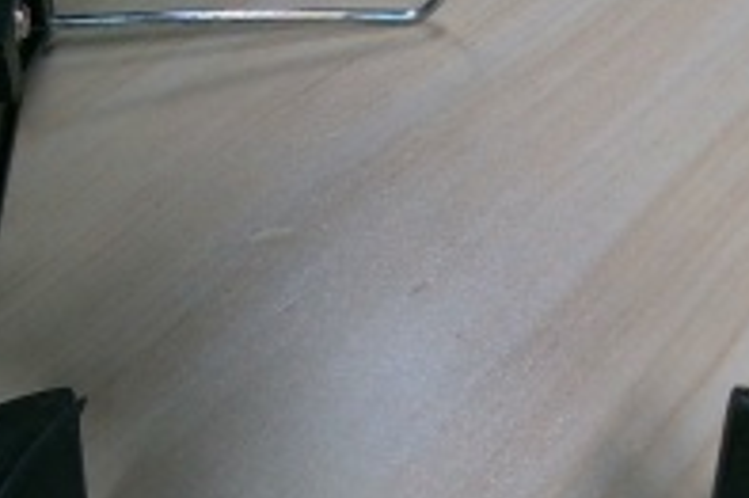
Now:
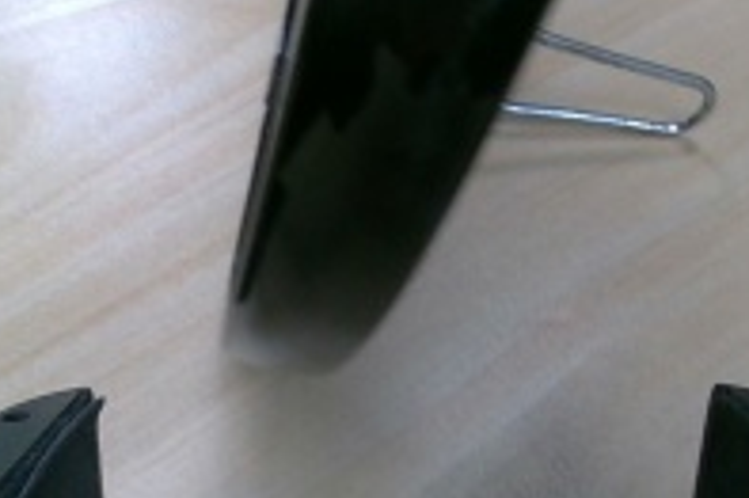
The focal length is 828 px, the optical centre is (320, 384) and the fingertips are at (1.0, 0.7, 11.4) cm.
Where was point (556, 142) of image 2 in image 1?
[286, 46]
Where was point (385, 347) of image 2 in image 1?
[87, 296]
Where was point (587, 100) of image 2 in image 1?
out of view
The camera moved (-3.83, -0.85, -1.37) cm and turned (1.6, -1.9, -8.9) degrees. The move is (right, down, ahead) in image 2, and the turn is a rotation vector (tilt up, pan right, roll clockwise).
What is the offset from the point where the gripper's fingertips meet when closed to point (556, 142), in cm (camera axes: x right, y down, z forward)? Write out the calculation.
Same point in image 1: (286, 46)
Lens distortion: small
With the camera's turn undone = (286, 46) rotated by (-1.6, 1.9, 8.9) degrees = (364, 73)
Shift in x = 364 - 556 = -192 px
Pixels from centre = 364 - 320 = 44 px
Depth = (focal length * move right - pixels from centre * move ahead) / shift = (828 * (-3.83) - 44 * (-1.37)) / (-192) = (-3171.24 - (-60.28)) / (-192) = -3110.96 / (-192) = 16.2 cm
Right of the camera = (x - centre x) * depth / focal length = (556 - 320) * 16.2 / 828 = 4.6 cm
Down from the camera = (y - centre y) * depth / focal length = (142 - 384) * 16.2 / 828 = -4.7 cm
Offset = (right, down, depth) - fingertips = (4.6, -4.7, 16.2) - (1.0, 0.7, 11.4) = (3.6, -5.4, 4.8) cm
Between the fingers? no
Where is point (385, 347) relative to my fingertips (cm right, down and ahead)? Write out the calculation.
Same point in image 1: (87, 296)
Lens distortion: small
With the camera's turn undone = (87, 296) rotated by (-1.6, 1.9, 8.9) degrees = (131, 287)
Shift in x = 131 - 385 = -254 px
Pixels from centre = 131 - 320 = -189 px
Depth = (focal length * move right - pixels from centre * move ahead) / shift = (828 * (-3.83) - (-189) * (-1.37)) / (-254) = (-3171.24 - 258.93) / (-254) = -3430.17 / (-254) = 13.5 cm
Right of the camera = (x - centre x) * depth / focal length = (385 - 320) * 13.5 / 828 = 1.1 cm
Down from the camera = (y - centre y) * depth / focal length = (347 - 384) * 13.5 / 828 = -0.6 cm
Offset = (right, down, depth) - fingertips = (1.1, -0.6, 13.5) - (1.0, 0.7, 11.4) = (0.1, -1.3, 2.1) cm
Between the fingers? no
